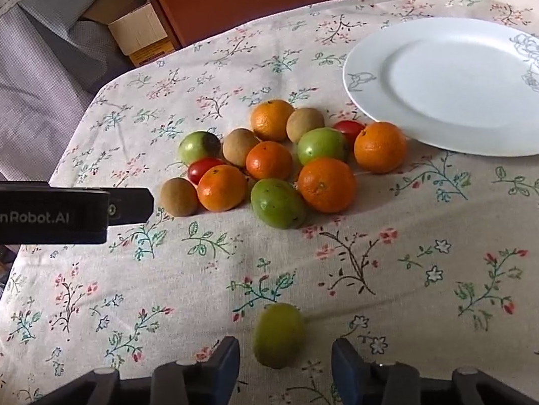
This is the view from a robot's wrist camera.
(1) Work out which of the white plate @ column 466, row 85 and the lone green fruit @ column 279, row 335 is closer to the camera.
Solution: It looks like the lone green fruit is nearer.
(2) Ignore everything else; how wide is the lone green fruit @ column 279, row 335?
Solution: My estimate is 1.0 in.
